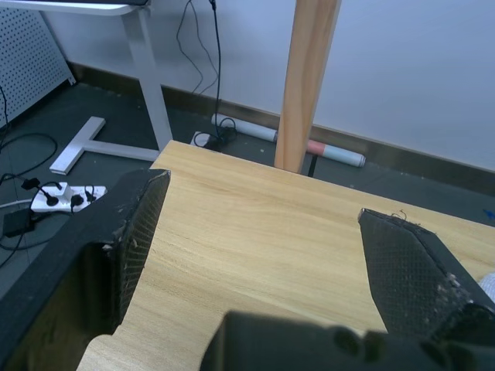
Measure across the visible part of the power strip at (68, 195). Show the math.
Physical size: about 10.6 cm
Edges: (68, 185), (68, 212)
Apparent size = 212 - 185 = 27 px
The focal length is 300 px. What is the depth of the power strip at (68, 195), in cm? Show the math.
Distance from the camera = focal length * physical size / apparent size = 300 * 10.6 / 27 = 117.8 cm
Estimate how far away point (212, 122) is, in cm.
128.5
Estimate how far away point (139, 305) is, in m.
0.220
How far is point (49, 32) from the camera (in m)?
1.369
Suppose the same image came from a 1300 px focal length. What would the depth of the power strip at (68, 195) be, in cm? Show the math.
Distance from the camera = focal length * physical size / apparent size = 1300 * 10.6 / 27 = 510.4 cm
